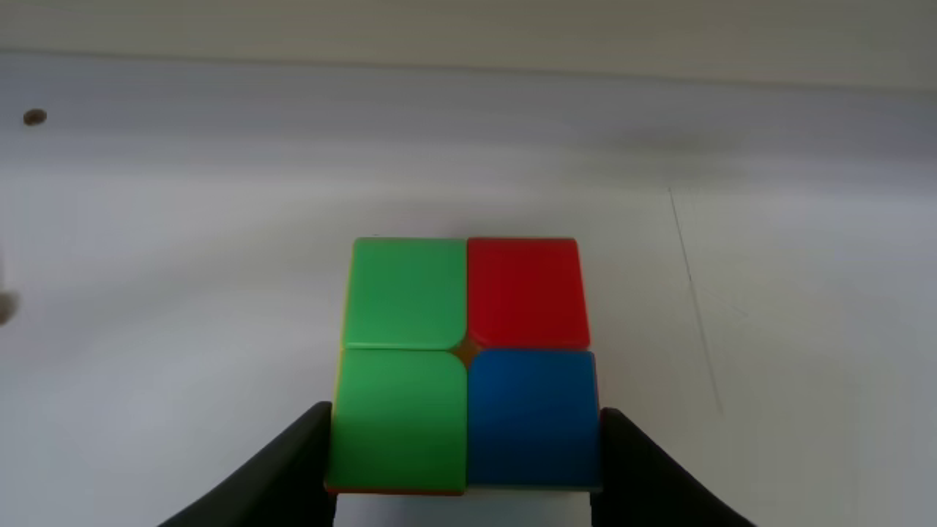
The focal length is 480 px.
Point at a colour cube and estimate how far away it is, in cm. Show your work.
Location: (417, 410)
Edge pixels: (340, 366), (595, 366)
Apparent span = 595 - 340 = 255 px
Actual span ≈ 5.4 cm
Depth = focal length · actual span / apparent span = 480 · 5.4 / 255 = 10.2 cm
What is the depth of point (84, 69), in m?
0.204
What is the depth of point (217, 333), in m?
0.157
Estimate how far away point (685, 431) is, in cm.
15.4
